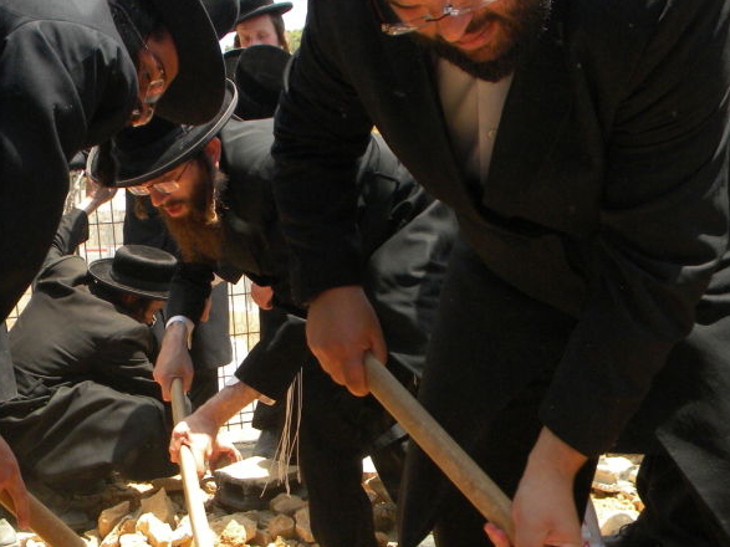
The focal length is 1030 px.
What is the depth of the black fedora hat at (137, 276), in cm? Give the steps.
Edge pixels: (88, 264), (172, 282)
Physical span: about 25.6 cm
Span in the image = sqrt((172 - 88)^2 + (282 - 264)^2) = 86 px
Depth = focal length * physical span / span in the image = 1030 * 25.6 / 86 = 306.6 cm
